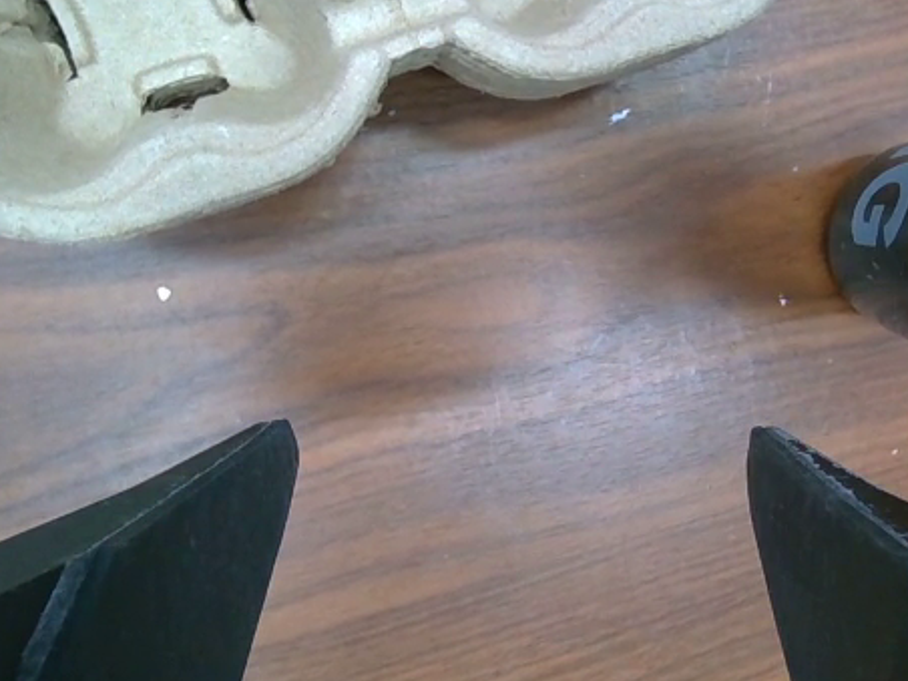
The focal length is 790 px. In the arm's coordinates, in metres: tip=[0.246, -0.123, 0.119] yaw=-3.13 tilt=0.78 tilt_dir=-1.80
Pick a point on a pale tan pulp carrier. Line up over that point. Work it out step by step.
Pale tan pulp carrier: pixel (161, 15)
Where the gripper would land: (452, 361)
Offset right in the picture ≈ -0.076 m
Offset up in the picture ≈ 0.094 m
Picture right, in the arm's axes = (cos(yaw), sin(yaw)) = (cos(-3.13), sin(-3.13)) = (-1.000, -0.012)
Picture up, in the arm's axes = (-sin(yaw), cos(yaw)) = (0.012, -1.000)
Move = offset right × picture right + offset up × picture up = -0.076 × (-1.000, -0.012) + 0.094 × (0.012, -1.000) = (0.077, -0.093) m
Goal = tip + move = (0.246, -0.123) + (0.077, -0.093) = (0.323, -0.216) m
Distance to move = √(0.077² + (-0.093)²) = 0.121 m
Lined up before the move (within 0.02 m)? 0.121 ≥ 0.02, so no
